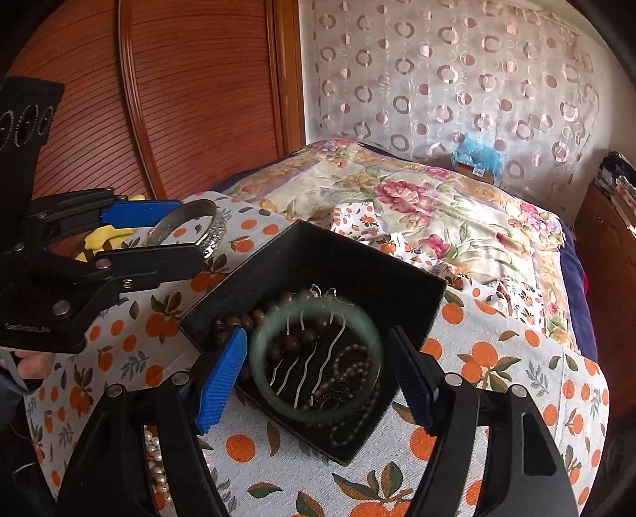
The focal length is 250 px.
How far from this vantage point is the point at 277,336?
0.172 m

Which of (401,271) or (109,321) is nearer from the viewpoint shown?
(401,271)

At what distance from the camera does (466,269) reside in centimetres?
59.4

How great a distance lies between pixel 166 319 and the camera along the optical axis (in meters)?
0.203

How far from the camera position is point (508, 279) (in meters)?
0.546

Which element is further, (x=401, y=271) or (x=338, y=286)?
(x=338, y=286)

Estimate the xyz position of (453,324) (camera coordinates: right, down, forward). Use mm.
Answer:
(118, 48, 184)

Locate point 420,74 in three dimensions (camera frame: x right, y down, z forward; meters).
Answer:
(0.741, -1.378, 1.217)

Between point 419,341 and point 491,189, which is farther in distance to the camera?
point 491,189

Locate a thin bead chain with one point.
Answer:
(353, 429)

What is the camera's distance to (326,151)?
3.805 feet

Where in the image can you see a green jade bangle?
(258,345)

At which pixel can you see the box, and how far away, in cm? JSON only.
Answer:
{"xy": [349, 262], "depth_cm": 18.4}

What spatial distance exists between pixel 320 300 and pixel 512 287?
2.080ft

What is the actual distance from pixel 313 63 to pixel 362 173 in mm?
1427

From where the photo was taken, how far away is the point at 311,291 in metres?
0.194

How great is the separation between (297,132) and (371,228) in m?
1.723

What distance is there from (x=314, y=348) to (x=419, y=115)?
1911mm

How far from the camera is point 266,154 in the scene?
1141 mm

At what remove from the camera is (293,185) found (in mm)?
906
